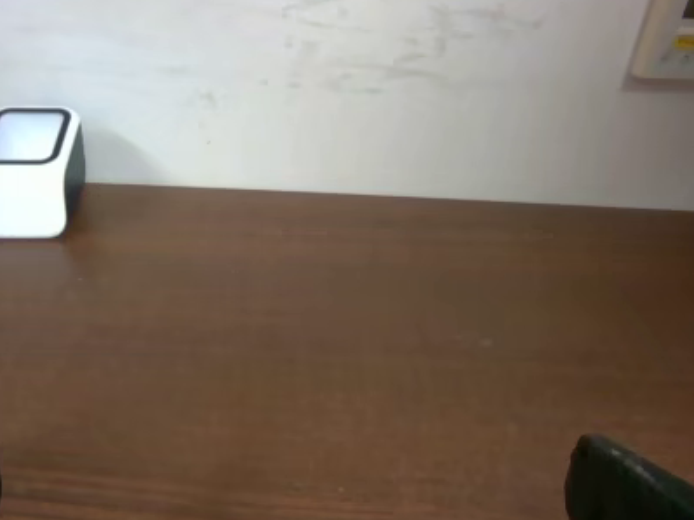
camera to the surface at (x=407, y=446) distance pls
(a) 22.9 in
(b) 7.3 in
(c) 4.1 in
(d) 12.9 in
d
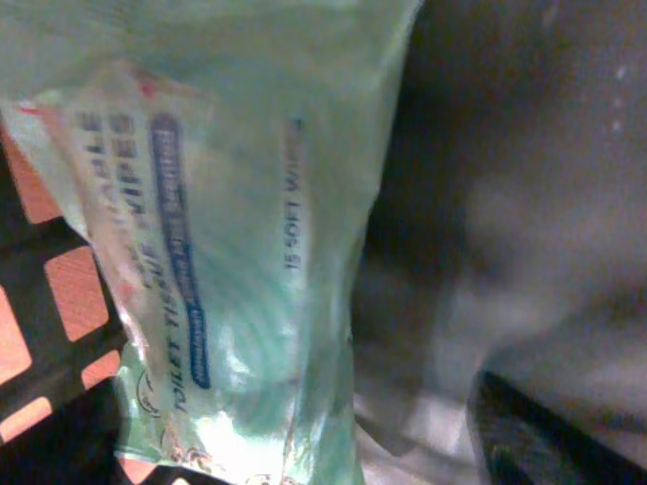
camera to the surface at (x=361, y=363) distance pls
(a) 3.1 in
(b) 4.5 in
b
